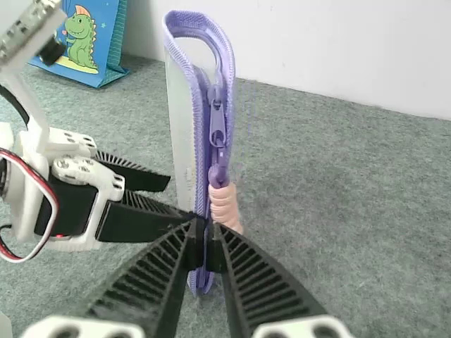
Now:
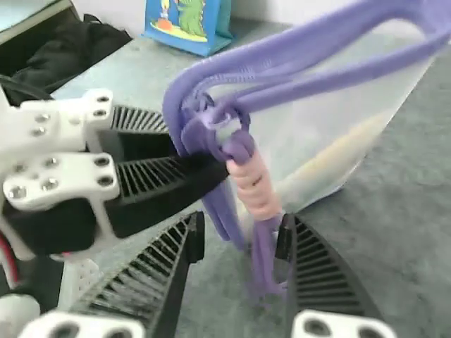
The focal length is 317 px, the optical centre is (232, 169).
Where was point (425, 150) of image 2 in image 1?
[285, 171]
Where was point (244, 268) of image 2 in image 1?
hidden
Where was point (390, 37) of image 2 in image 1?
[259, 83]
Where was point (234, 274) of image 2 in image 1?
hidden
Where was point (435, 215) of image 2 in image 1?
[293, 220]
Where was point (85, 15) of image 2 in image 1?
out of view
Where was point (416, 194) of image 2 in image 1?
[279, 205]
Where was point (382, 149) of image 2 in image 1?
[254, 171]
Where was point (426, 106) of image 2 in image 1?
[285, 138]
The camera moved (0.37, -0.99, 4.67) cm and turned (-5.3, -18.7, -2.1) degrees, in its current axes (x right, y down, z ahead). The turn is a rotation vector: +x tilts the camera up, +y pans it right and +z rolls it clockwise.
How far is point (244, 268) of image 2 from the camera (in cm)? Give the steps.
Match in image 1: hidden, so can't triangulate
Estimated depth ~ 28.5 cm
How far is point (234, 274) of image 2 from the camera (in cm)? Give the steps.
Match in image 1: hidden, so can't triangulate
Estimated depth ~ 28.3 cm
